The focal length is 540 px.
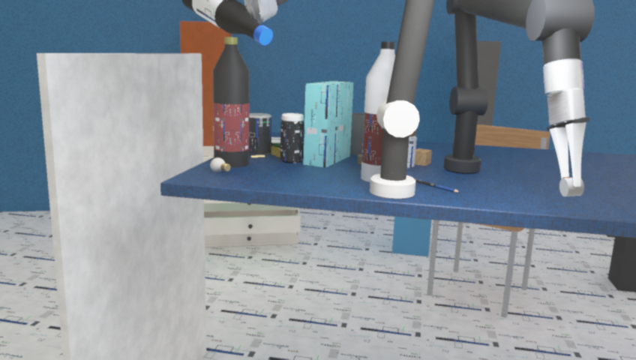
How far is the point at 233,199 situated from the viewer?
1.13m

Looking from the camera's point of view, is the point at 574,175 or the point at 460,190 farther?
the point at 460,190

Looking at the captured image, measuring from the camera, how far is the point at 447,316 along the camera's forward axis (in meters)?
2.55

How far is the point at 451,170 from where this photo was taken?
135.0 cm

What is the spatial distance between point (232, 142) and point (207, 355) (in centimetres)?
119.0

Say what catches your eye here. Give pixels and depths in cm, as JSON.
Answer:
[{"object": "cap", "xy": [569, 187], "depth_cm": 82.9}, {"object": "box", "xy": [327, 122], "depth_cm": 133.2}, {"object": "bottle", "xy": [231, 106], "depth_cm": 128.7}, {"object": "pencil", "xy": [436, 186], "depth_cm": 118.7}]

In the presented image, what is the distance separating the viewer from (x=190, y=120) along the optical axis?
1.87m

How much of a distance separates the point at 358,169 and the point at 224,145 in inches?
13.20

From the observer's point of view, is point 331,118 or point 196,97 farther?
point 196,97

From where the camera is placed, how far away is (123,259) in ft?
4.92

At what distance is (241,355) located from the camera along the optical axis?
2.17 metres

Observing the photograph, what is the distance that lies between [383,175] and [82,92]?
0.73 meters

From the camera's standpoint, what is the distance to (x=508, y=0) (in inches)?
40.28

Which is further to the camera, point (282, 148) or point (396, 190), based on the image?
point (282, 148)

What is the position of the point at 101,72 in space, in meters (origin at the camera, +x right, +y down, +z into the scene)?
(-0.536, -0.267, 1.332)

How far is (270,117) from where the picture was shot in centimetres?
147.0

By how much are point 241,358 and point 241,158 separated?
1126mm

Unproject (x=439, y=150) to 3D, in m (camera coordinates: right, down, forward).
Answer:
(0.375, -0.092, 1.661)
